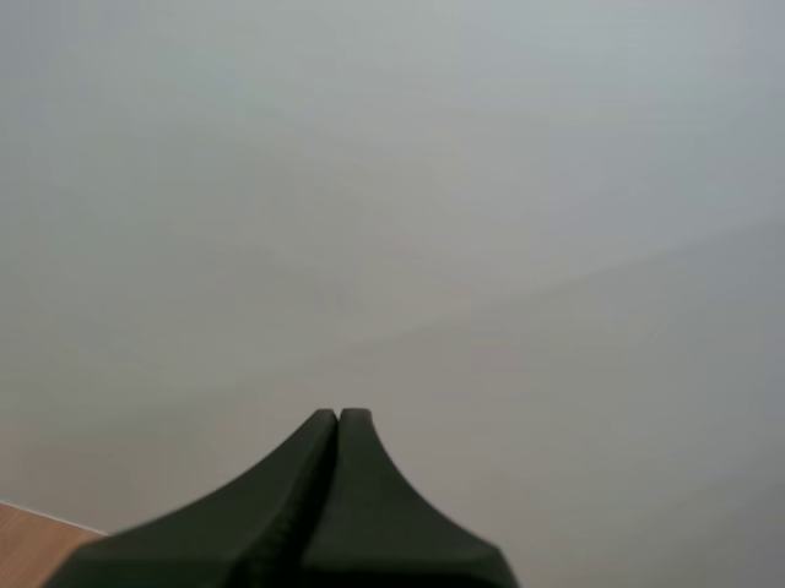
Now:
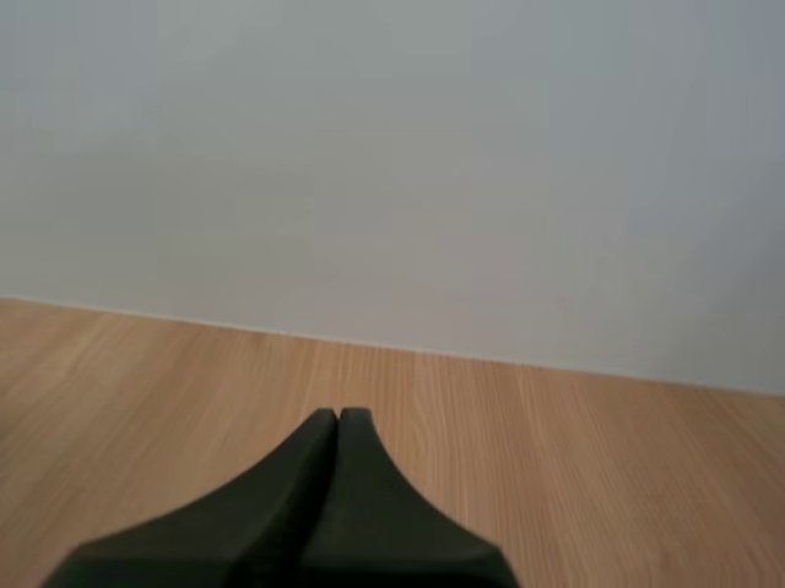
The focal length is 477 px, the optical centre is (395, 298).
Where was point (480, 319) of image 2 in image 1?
out of view
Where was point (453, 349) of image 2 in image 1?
out of view
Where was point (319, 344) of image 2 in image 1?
out of view
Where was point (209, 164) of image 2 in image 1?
[200, 456]
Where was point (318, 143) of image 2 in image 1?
hidden
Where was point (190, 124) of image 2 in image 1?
[192, 430]
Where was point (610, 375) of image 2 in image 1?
out of view
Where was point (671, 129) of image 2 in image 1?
[555, 508]
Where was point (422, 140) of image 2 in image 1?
hidden
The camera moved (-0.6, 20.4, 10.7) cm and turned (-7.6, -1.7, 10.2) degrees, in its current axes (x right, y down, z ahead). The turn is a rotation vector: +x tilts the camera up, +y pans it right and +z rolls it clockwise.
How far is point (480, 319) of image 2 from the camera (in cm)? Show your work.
In image 1: out of view, so can't triangulate
Depth by eye ≈ 38.1 cm
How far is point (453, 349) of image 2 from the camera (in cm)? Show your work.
In image 1: out of view, so can't triangulate
Depth by eye ≈ 39.7 cm
